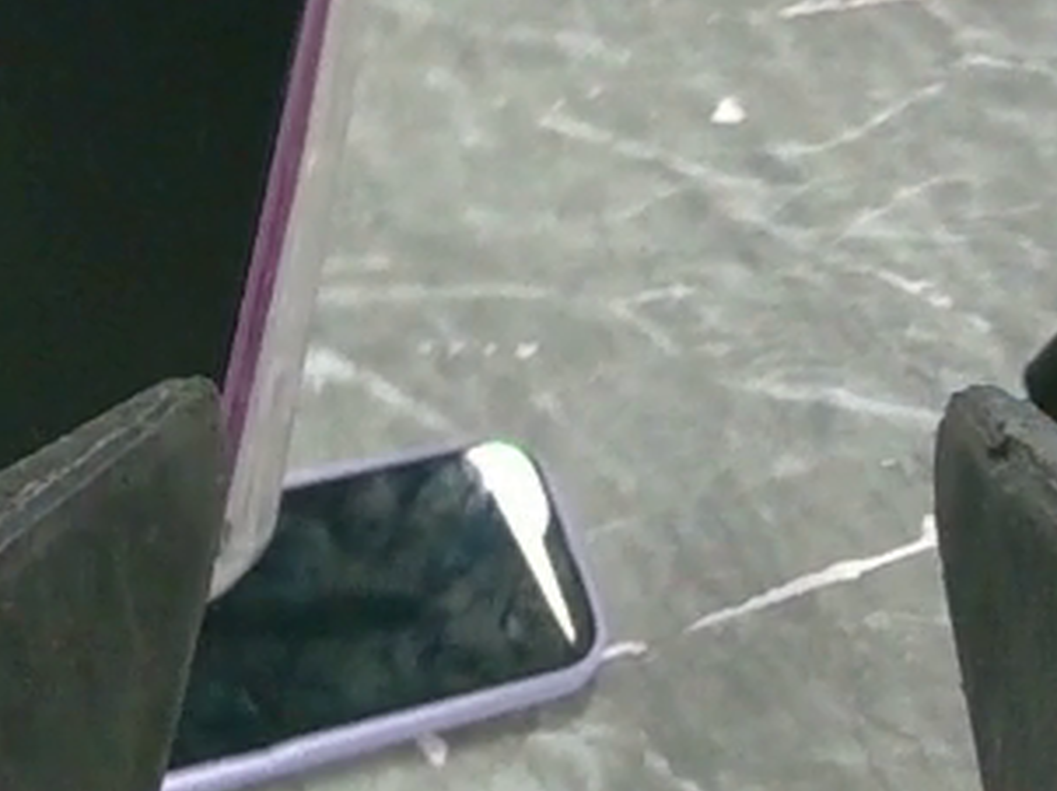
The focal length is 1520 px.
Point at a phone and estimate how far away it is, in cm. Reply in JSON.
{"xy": [400, 628], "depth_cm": 38.6}
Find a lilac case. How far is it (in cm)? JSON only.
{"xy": [379, 733], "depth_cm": 36.9}
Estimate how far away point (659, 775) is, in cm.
38.4
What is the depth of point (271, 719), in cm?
36.5
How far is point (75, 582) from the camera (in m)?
0.111
